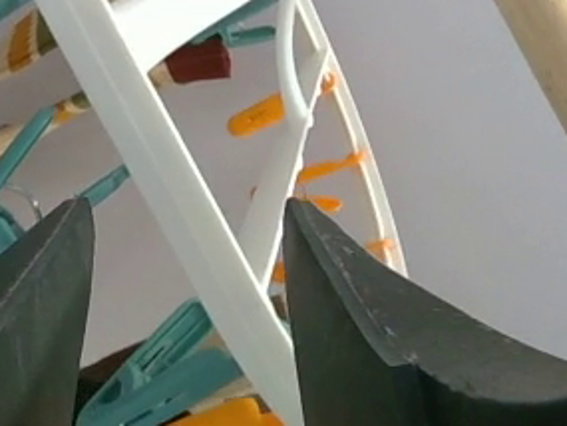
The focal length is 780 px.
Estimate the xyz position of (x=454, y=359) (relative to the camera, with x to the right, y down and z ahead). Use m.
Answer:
(0.016, 0.014, 0.078)

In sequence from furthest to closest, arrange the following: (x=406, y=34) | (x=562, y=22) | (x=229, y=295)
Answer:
(x=406, y=34)
(x=562, y=22)
(x=229, y=295)

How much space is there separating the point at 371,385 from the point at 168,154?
0.125 m

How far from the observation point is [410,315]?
0.305 feet

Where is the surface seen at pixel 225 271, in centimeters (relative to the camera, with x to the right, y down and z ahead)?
(-1.5, 1.5, 20.4)

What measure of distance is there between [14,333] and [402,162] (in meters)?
0.527

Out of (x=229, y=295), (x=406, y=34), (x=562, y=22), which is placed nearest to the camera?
(x=229, y=295)

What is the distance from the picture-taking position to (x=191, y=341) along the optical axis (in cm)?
24.6

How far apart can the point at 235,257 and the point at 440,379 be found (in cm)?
13.8

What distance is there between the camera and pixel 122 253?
626 millimetres

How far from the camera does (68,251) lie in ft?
0.405

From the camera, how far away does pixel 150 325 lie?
0.635m

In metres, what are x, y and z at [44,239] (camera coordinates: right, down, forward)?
(-0.036, 0.004, 0.116)

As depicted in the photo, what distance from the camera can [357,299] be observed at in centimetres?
9.7

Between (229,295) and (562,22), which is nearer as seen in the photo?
(229,295)

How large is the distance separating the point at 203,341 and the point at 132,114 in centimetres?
8.3

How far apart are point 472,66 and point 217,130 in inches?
7.65

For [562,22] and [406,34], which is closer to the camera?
[562,22]

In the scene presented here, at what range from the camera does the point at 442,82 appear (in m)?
0.586

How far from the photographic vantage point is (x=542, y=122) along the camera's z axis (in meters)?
0.590

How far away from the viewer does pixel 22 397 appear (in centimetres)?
9.4

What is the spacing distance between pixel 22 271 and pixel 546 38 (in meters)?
0.271
